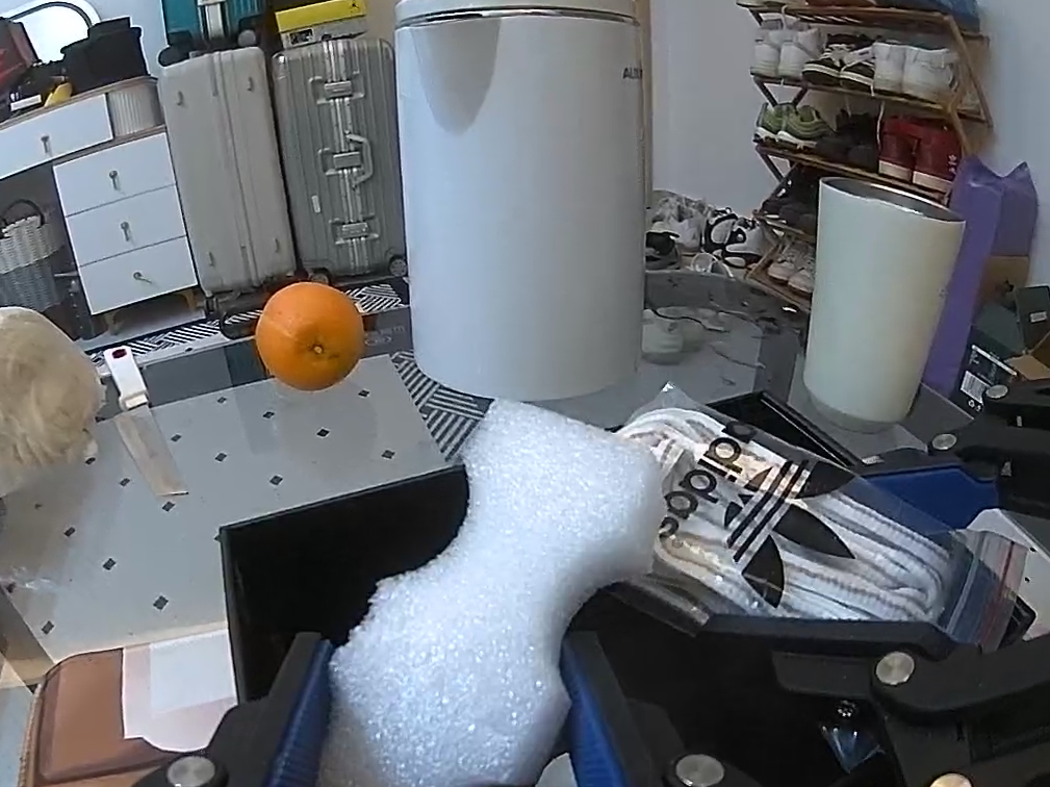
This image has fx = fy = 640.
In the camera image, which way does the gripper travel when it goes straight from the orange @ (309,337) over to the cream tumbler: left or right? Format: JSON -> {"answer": "right"}
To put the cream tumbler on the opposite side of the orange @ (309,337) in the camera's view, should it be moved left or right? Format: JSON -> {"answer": "left"}
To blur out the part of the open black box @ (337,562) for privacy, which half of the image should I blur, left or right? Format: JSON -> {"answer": "left"}
